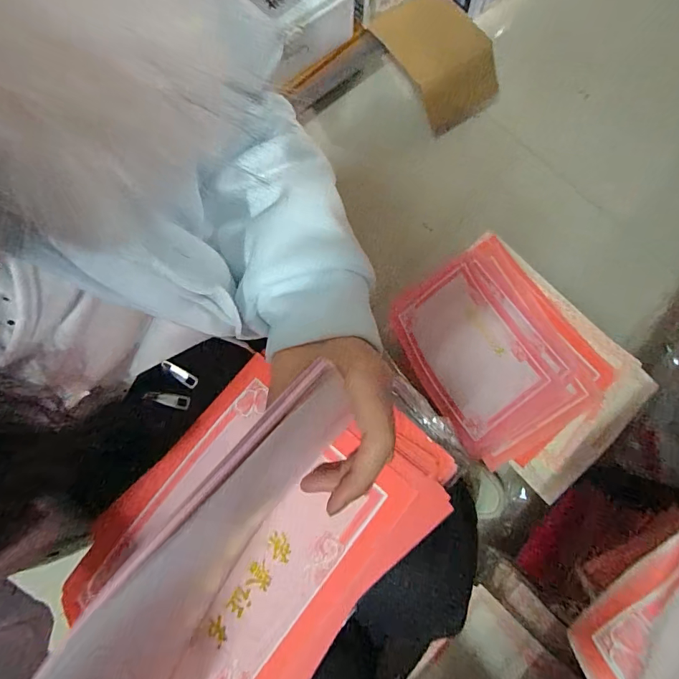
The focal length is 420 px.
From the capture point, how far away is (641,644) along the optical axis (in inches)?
12.19

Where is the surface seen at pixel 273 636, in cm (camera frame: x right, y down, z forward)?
(-4.9, 22.4, 33.8)

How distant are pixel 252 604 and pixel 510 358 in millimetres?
454

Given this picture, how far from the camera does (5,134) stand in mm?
101

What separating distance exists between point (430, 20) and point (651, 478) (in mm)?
939

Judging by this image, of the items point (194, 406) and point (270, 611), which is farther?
point (194, 406)

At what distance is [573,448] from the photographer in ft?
1.924

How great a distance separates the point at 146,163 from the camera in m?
0.121

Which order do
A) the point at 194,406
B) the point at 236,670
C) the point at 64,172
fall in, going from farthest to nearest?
1. the point at 194,406
2. the point at 236,670
3. the point at 64,172

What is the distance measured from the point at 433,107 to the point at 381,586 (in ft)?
3.095

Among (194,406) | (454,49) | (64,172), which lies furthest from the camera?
(454,49)

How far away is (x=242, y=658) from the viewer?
13.28 inches

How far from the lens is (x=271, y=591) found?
34.8 centimetres

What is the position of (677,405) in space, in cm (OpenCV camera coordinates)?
(54.6, 10.5, 65.3)

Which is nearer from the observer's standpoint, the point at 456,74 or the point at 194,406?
the point at 194,406

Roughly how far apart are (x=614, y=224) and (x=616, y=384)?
1.502 feet

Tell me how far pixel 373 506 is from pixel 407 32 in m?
0.919

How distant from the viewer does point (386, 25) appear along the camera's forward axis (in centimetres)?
81.6

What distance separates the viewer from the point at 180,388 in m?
0.401

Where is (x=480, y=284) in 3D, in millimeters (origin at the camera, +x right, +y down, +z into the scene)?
(214, -85, 618)

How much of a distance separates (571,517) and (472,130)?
0.793 meters

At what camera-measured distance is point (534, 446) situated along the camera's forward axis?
59.1cm

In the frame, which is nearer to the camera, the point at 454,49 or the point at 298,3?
the point at 298,3
